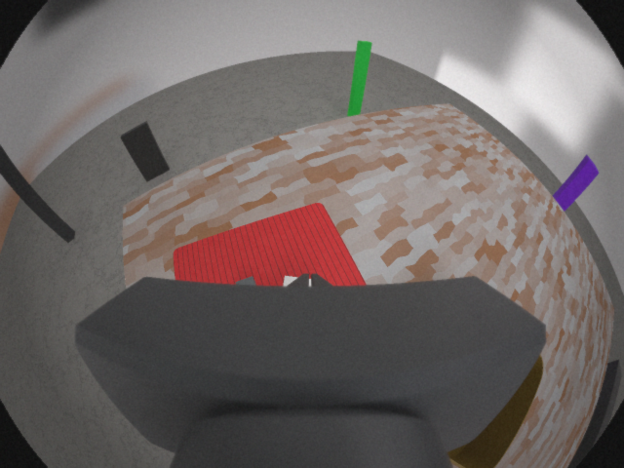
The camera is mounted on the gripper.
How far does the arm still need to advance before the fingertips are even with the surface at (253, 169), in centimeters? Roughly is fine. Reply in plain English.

The axial distance from the jaws to the surface at (253, 169) is 30cm.

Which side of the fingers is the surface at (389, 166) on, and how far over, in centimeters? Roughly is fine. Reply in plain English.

I need to move sideways to line up with the surface at (389, 166), and the move is 16cm right.

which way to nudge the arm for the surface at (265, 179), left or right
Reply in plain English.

To center on the surface at (265, 179), the arm must translate left.

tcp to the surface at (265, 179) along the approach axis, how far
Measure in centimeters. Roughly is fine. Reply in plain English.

The surface at (265, 179) lies ahead of the gripper tips, along the gripper axis, by 28cm.

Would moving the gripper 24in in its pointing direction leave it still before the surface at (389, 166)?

no

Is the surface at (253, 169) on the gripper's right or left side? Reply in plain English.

To line up with the surface at (253, 169), the gripper must shift left.

